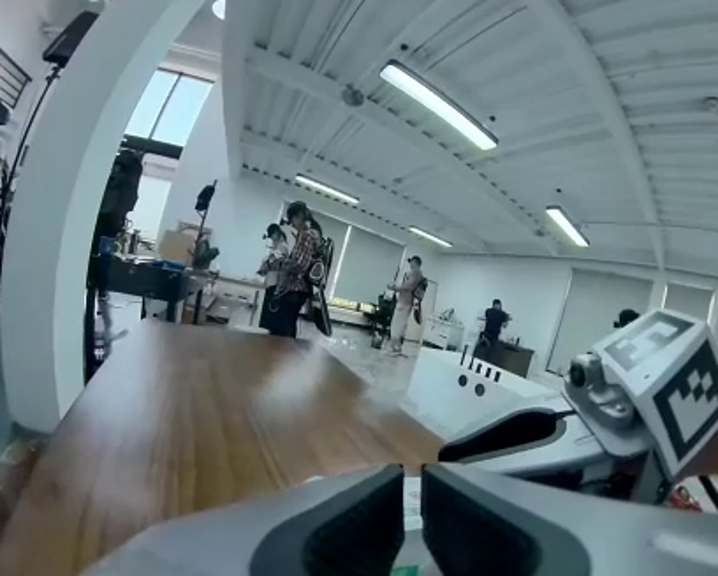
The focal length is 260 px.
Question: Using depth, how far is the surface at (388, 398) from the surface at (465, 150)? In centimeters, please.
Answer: 305.5cm

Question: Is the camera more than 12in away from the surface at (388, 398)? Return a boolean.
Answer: True

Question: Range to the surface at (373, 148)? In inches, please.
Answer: 134.6in

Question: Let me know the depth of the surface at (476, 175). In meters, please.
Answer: 3.039m

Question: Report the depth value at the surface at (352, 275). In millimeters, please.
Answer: 5287mm

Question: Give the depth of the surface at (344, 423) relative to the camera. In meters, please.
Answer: 0.437m

